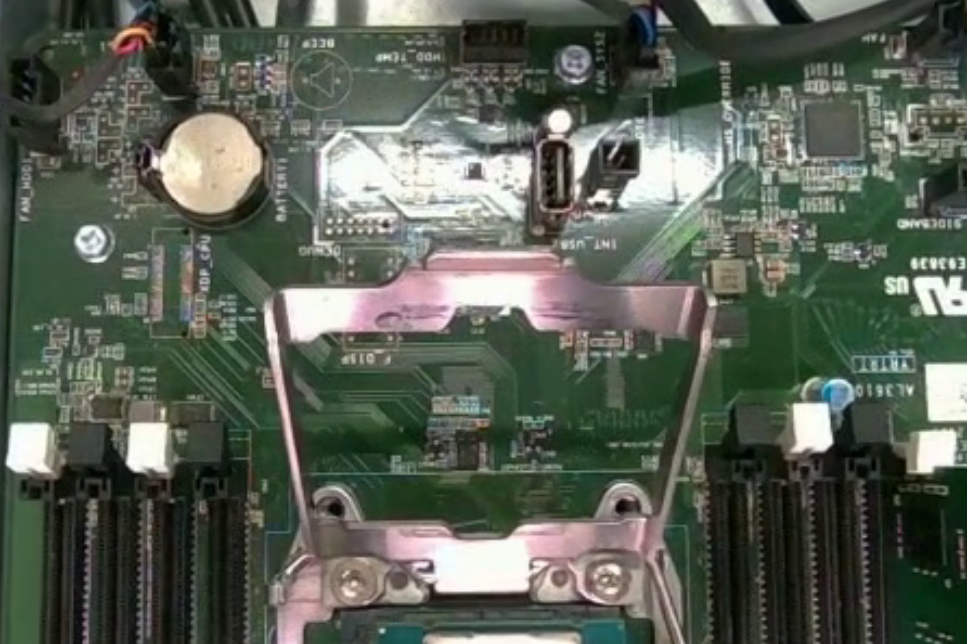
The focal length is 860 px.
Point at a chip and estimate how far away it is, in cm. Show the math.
Pixel: (833, 126)
Edge pixels: (803, 130), (861, 130)
Span in pixels = 861 − 803 = 58 px
Actual span ≈ 1.2 cm
Distance = focal length × actual span / span in pixels = 860 × 1.2 / 58 = 17.8 cm
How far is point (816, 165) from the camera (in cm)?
17.1
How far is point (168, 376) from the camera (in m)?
0.166
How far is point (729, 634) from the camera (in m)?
0.160
